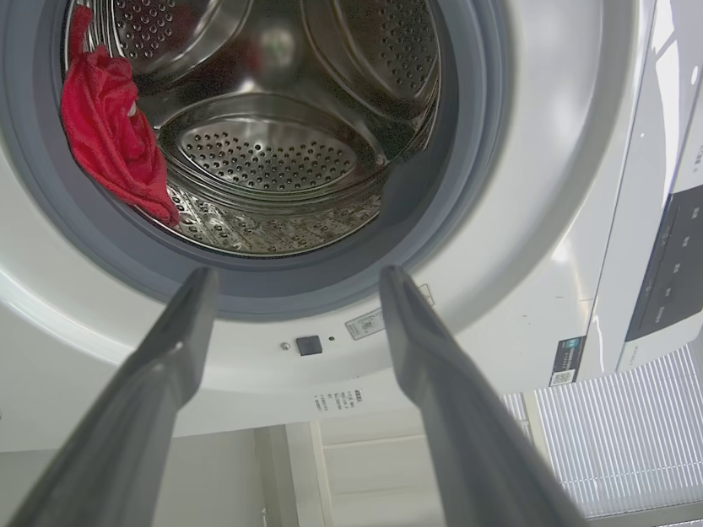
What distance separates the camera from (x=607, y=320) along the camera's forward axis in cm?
39.2

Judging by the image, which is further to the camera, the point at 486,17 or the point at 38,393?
the point at 38,393

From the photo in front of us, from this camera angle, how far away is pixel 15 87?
245 millimetres

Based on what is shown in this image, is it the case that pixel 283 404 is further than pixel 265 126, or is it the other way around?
pixel 265 126

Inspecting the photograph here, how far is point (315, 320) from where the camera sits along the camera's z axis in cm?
38.6

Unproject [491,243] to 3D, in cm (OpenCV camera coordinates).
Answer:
(11.0, -1.6, 34.7)

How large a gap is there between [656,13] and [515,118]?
0.091 metres

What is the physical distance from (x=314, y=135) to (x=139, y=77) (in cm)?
27.9

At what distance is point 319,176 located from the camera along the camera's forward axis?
722mm

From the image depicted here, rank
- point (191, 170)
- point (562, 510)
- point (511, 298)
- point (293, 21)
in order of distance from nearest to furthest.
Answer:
1. point (562, 510)
2. point (511, 298)
3. point (293, 21)
4. point (191, 170)

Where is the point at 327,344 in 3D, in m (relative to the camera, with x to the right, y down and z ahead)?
(-0.025, 0.078, 0.402)

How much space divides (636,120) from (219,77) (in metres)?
0.529

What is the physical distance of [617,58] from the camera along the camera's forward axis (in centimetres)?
26.0

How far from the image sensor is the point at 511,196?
32.4 cm

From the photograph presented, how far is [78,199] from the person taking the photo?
0.305m

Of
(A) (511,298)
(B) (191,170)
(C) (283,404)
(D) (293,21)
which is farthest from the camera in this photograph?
(B) (191,170)

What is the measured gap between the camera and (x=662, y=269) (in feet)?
1.210

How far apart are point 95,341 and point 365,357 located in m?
0.254

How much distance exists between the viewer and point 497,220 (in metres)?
0.335

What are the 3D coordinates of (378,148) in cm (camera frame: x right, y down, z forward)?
(4.3, -18.9, 69.4)

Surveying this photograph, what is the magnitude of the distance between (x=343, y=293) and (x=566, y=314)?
0.193 m

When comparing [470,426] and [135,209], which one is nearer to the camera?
[470,426]

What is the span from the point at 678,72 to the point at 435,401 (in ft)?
1.012
